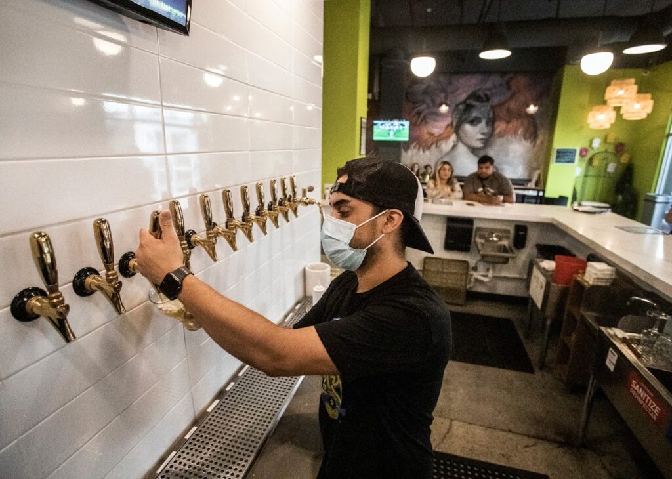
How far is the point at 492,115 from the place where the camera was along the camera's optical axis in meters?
9.32

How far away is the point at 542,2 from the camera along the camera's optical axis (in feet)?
18.4

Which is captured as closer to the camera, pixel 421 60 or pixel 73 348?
pixel 73 348

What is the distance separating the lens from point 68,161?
754mm

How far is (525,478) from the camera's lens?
1563 millimetres

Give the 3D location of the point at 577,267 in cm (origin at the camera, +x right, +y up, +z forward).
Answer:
(174, -20, 262)

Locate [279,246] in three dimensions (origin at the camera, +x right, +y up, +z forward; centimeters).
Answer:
(-28, -3, 181)

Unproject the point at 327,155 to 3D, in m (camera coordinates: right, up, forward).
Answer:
(-0.10, 0.95, 4.14)

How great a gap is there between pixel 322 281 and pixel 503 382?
5.14 ft

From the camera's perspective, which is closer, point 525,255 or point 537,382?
point 537,382

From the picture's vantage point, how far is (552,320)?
9.00ft

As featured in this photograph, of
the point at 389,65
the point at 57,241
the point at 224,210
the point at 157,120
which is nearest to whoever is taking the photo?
the point at 57,241

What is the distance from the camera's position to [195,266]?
1.20 m

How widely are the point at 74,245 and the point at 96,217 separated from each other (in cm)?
8

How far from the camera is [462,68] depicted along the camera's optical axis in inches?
345

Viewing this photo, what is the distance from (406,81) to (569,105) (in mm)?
3789

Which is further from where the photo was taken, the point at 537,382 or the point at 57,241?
the point at 537,382

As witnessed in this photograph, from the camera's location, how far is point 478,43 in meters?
5.91

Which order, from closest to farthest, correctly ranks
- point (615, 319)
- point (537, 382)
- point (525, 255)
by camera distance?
point (615, 319), point (537, 382), point (525, 255)

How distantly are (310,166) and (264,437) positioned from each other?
1.47 meters

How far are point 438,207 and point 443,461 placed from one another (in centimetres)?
257

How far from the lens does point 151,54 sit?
947 millimetres

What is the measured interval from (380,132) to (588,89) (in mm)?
5155
